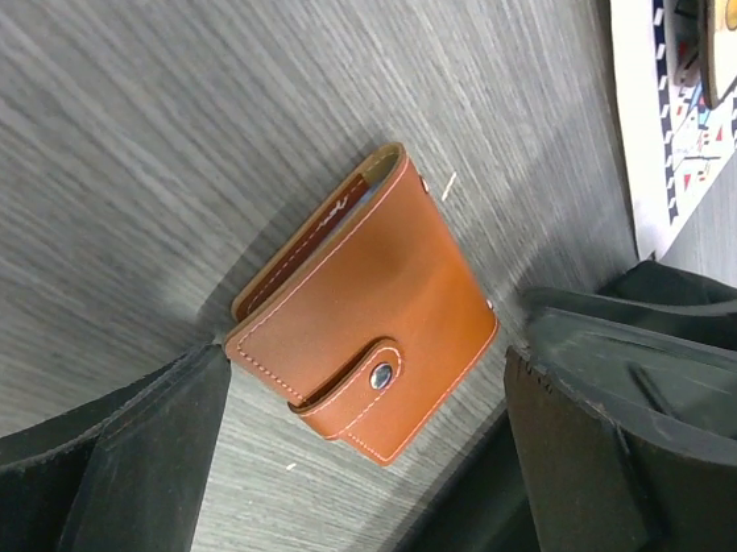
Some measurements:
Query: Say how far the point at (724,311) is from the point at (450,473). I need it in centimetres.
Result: 15.2
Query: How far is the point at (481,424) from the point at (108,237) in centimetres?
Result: 21.3
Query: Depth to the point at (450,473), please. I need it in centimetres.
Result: 27.0
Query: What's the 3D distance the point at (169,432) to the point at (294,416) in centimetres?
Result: 8.1
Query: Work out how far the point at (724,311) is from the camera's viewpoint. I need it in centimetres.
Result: 22.2
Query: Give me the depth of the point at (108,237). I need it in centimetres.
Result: 12.2
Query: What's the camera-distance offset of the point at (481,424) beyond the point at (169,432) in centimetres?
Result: 16.9
